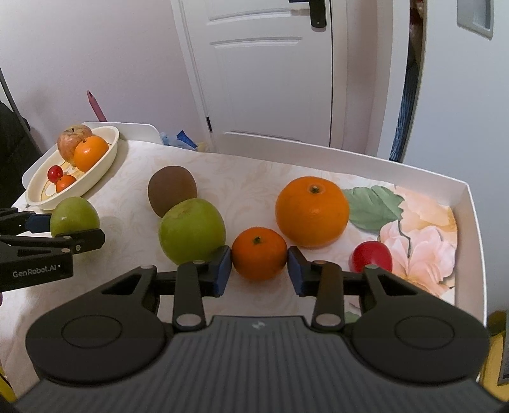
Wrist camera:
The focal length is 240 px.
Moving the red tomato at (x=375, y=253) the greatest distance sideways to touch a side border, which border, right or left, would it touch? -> left
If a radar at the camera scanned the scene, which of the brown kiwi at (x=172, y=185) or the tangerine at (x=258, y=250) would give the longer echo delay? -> the brown kiwi
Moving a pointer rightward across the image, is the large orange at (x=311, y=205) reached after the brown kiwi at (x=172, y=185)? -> yes
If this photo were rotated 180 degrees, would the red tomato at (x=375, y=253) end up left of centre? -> yes
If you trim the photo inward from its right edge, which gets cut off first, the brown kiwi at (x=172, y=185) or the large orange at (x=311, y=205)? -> the large orange
